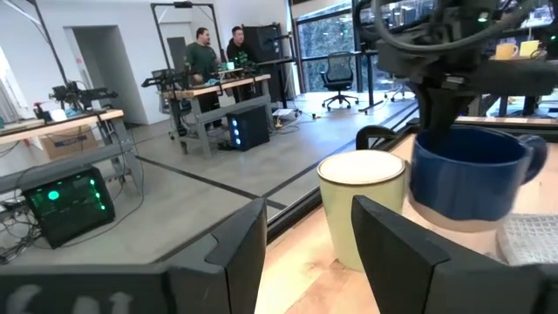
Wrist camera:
the point at (220, 105) to the point at (357, 279) depth separation	324.3 centimeters
the desk seen at (225, 85) depth from viewpoint	315.4 centimeters
farther target (the point at (201, 175), the point at (414, 229))	the point at (201, 175)
